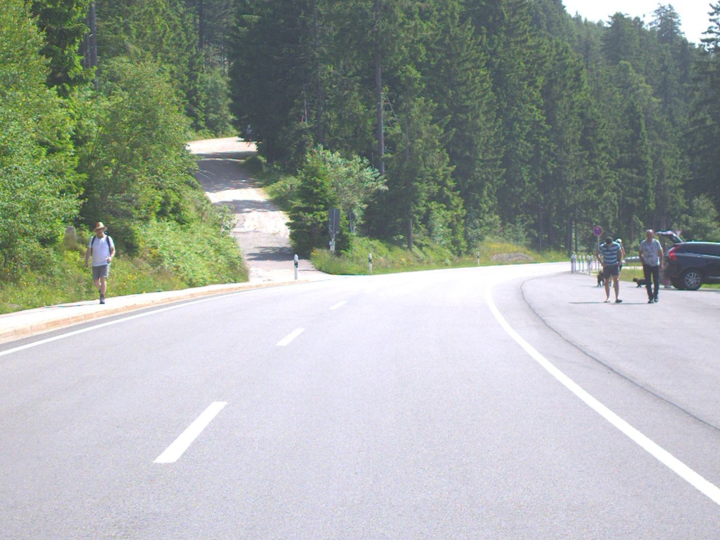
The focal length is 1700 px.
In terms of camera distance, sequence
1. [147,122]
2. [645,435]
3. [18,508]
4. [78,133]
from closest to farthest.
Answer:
[18,508] → [645,435] → [78,133] → [147,122]

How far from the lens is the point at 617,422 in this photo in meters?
14.2

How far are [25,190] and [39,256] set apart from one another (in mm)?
4128

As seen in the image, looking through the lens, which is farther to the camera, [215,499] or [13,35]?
[13,35]

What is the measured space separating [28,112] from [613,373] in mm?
18765

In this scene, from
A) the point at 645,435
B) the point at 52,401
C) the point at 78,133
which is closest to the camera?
the point at 645,435

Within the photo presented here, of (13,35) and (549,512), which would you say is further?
(13,35)

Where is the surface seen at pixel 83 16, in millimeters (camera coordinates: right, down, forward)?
(-8505, -7755, 51878)

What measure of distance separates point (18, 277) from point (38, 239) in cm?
98

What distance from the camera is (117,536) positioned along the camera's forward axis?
28.0 ft

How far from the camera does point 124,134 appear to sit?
53.8 m

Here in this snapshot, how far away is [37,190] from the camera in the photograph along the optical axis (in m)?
37.4

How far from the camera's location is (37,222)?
36444 mm

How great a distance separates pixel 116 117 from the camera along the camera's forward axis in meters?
54.4

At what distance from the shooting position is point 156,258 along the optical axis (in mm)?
54884

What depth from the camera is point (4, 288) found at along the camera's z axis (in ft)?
120

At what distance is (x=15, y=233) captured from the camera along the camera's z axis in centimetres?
3726

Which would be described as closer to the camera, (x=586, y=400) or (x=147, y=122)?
(x=586, y=400)

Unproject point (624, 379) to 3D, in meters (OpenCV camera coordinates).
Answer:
(2.87, 1.18, 18.52)

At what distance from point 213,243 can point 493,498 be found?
175ft

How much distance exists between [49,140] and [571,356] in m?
20.2

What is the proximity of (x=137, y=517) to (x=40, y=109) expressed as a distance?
31334mm

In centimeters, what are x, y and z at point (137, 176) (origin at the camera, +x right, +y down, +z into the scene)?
(-703, -294, 5342)
